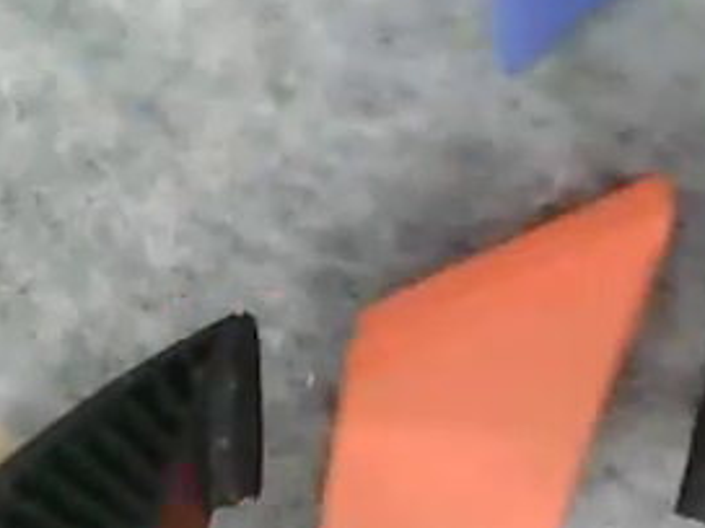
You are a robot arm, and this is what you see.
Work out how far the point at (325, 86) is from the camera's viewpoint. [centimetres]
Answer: 10.6 centimetres
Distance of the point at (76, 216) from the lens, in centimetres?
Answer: 12.6 centimetres
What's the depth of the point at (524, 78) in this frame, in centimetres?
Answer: 10.0 centimetres
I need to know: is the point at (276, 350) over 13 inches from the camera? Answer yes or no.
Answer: no
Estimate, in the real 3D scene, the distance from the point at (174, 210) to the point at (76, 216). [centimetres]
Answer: 1.2 centimetres
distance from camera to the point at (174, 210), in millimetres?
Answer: 121 millimetres
